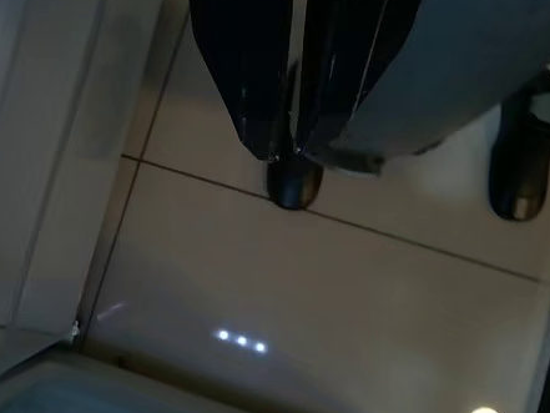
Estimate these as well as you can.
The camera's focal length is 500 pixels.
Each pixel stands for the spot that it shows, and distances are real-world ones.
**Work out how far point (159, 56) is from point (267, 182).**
21.7 cm

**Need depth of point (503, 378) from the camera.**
62.8 cm

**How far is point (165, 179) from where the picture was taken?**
62.8 cm

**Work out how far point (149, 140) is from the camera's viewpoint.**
62.6 cm

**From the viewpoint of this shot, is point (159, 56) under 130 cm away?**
yes

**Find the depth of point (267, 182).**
62.6 cm

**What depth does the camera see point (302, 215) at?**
63.6 cm

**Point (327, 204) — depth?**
64.0 cm

